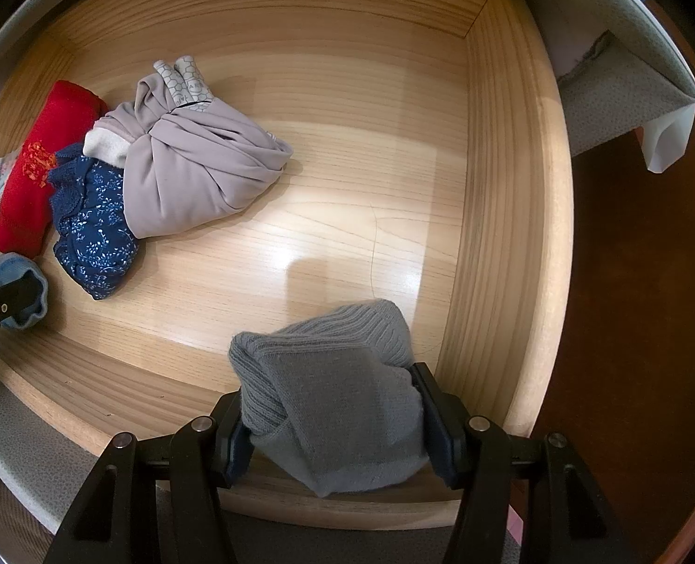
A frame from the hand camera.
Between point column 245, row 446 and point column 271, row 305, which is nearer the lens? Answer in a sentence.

Point column 245, row 446 is closer.

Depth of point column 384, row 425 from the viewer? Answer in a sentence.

The depth is 84 mm.

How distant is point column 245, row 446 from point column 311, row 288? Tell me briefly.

~108 mm

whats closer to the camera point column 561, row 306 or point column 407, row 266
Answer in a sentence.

It's point column 561, row 306.

